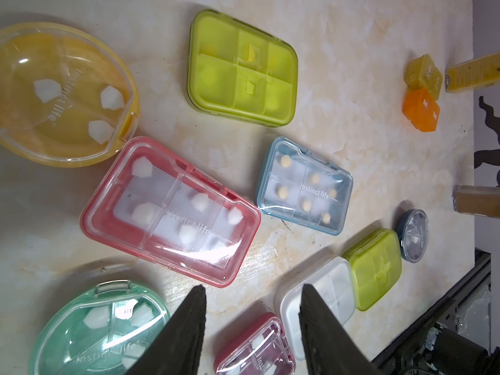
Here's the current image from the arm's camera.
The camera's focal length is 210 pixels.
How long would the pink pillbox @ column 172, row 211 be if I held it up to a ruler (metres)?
about 0.115 metres

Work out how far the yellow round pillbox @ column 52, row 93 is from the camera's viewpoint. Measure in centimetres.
about 12.4 centimetres

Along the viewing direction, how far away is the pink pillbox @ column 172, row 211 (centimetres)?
about 14.9 centimetres

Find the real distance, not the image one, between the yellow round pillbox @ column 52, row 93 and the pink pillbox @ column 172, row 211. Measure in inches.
about 3.8 inches

